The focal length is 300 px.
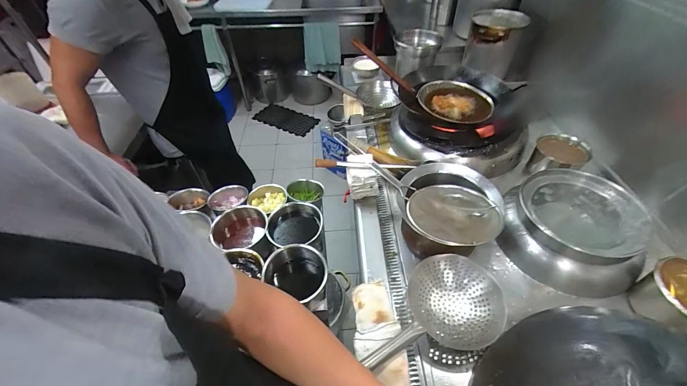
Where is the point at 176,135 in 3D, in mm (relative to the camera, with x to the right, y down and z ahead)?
(-694, -241, 1241)

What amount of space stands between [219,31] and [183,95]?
142.7cm

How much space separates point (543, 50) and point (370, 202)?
3.605 ft

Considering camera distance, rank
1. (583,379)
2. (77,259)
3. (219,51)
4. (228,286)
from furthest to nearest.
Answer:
1. (219,51)
2. (583,379)
3. (228,286)
4. (77,259)

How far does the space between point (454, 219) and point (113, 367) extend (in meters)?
0.80

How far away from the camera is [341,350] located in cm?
41.7

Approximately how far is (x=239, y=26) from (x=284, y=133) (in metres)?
0.87

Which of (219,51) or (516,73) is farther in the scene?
(219,51)

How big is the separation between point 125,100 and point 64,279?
120.9cm

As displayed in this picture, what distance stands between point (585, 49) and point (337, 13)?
1.50 meters

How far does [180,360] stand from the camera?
0.19 meters

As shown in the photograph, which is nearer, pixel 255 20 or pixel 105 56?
pixel 105 56

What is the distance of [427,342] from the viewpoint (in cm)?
73.8

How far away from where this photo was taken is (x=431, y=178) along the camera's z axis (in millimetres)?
914

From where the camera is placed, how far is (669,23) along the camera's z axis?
3.264ft

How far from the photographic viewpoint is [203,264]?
0.27 meters

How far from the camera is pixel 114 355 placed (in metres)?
0.15

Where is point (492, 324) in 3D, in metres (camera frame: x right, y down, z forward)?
(0.358, 0.316, 0.718)

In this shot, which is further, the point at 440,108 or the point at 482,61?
the point at 482,61

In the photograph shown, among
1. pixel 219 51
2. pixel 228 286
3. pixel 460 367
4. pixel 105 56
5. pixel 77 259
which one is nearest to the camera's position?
pixel 77 259

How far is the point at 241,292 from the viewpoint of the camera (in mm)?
367

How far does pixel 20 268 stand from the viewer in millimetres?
142

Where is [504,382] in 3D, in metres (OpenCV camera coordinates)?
(0.289, 0.341, 0.535)
